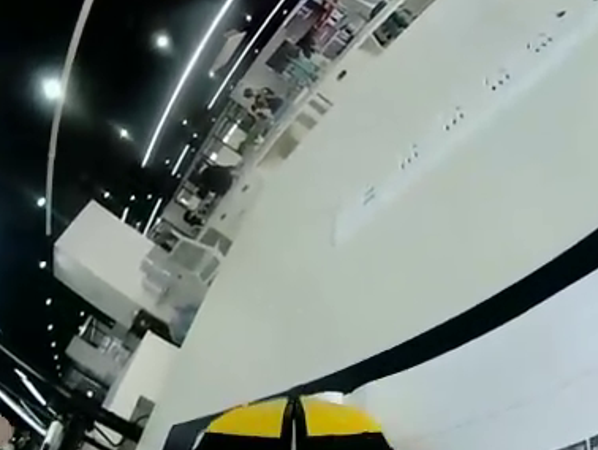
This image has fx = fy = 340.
Point (x=443, y=81) and point (x=102, y=208): which of them is farther from the lens? point (x=102, y=208)
Which is nearer to the camera, would you say: point (x=526, y=99) or point (x=314, y=328)? point (x=526, y=99)
Estimate the distance between the camera and point (x=445, y=227). [millimetres] No need to be exact. roughly 139 mm
From where this photo was taken, how far away is point (x=78, y=30), in millimetres? No need to be exact. roughly 1954 mm
What depth does the camera see point (x=402, y=108) at, in millimetres? No need to be exact. roughly 299 mm
